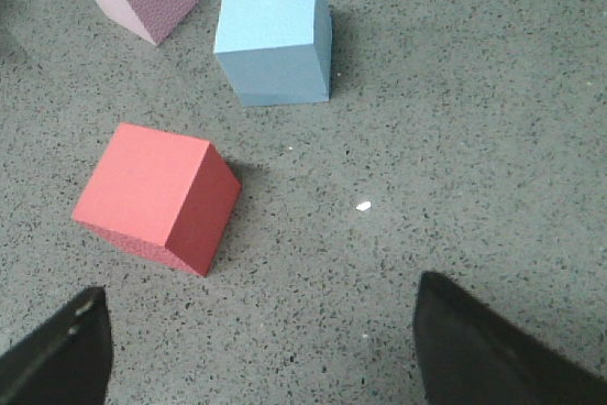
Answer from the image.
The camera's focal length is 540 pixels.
Q: Tell me whether the smooth blue block at x=274, y=30 is above or below the gripper axis in the wrist view, and how far.
A: Up by 3.8 cm
Q: Along the approach vector, what's the offset from the TCP to the smooth blue block at x=274, y=30?
A: ~22.0 cm
Q: Give the horizontal offset in the image from the fingertips to the smooth blue block at x=274, y=30.
A: Right by 0.5 cm
